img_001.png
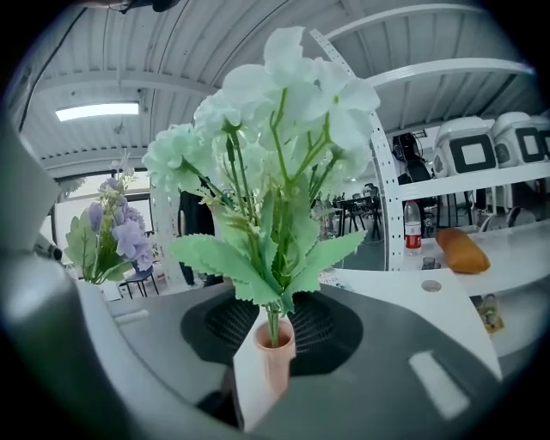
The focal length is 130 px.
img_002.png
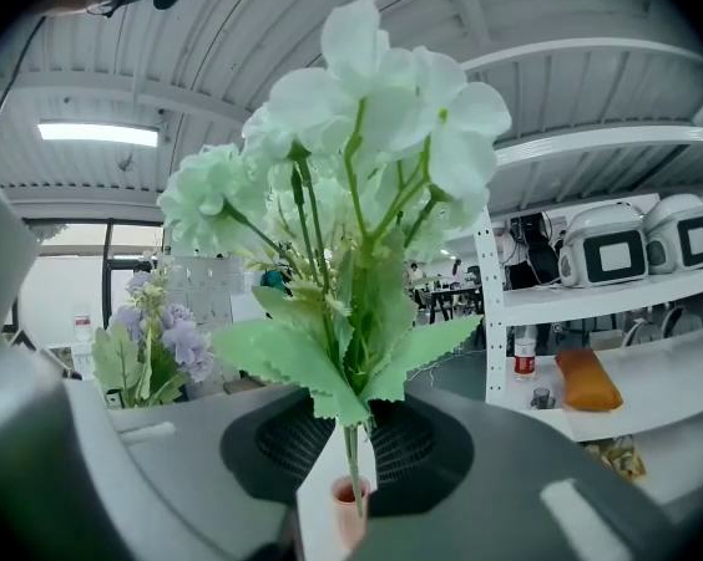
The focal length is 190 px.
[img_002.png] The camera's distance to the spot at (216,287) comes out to 2.334 m.
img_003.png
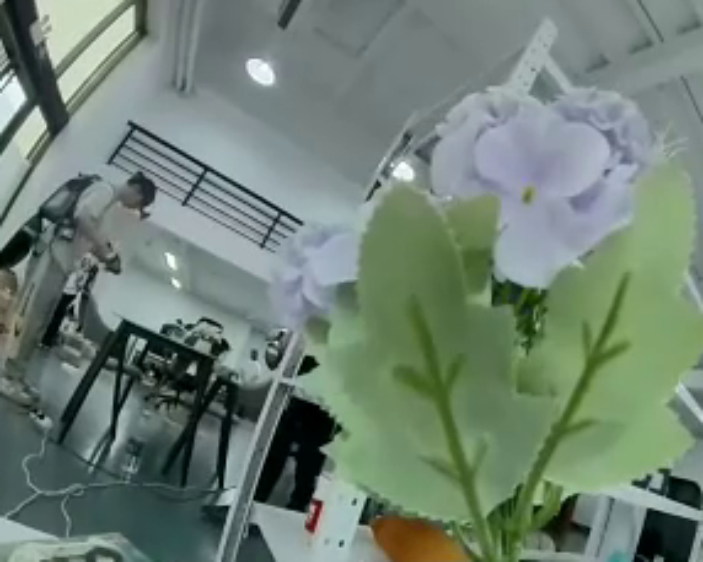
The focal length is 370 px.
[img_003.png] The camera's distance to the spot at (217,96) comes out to 6.019 m.
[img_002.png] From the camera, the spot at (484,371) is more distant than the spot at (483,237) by 0.944 m.
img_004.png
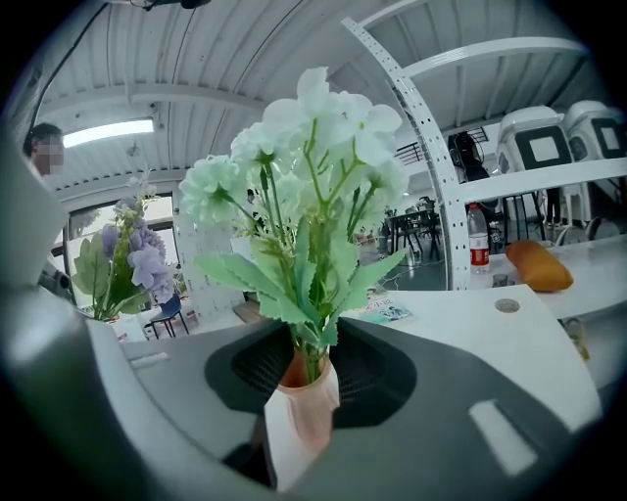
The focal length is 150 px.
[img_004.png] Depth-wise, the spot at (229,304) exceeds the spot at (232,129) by 0.663 m.
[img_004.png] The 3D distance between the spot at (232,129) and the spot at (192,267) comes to 2.259 m.
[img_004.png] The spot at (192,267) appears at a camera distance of 2.018 m.
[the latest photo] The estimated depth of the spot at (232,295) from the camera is 2.458 m.
